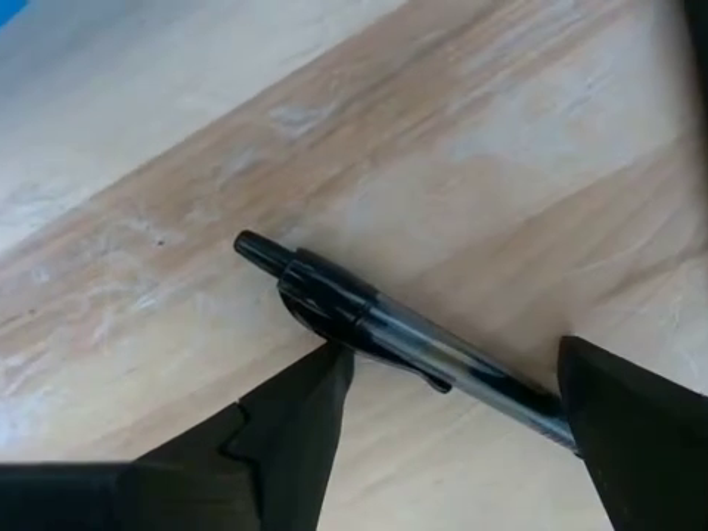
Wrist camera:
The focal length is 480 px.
- viewer distance to the black pen at (404, 344) (metres): 0.09
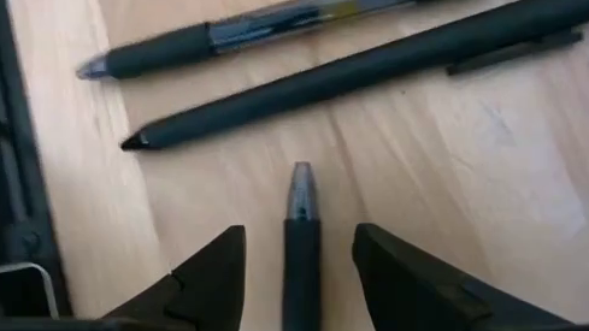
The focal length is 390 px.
- viewer distance to the point at (164, 175) (metres): 0.12
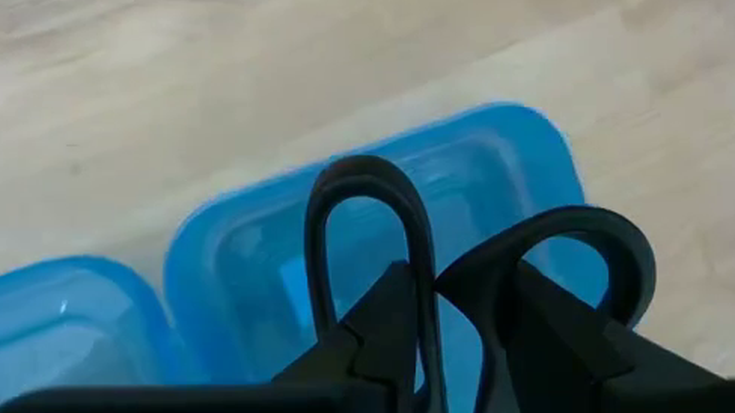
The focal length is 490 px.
- viewer distance to the point at (17, 333) (metres): 0.17
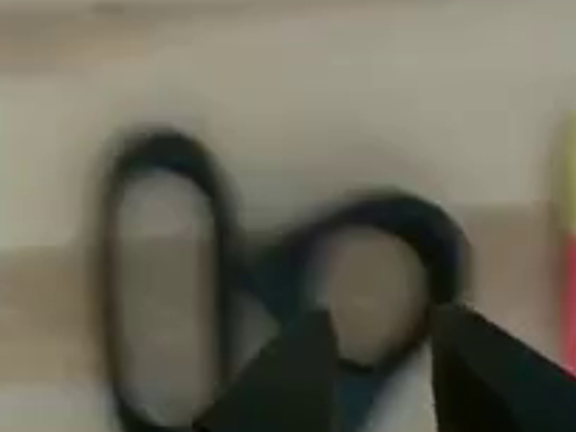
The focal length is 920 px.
- viewer distance to the scissors at (261, 286) (metres): 0.17
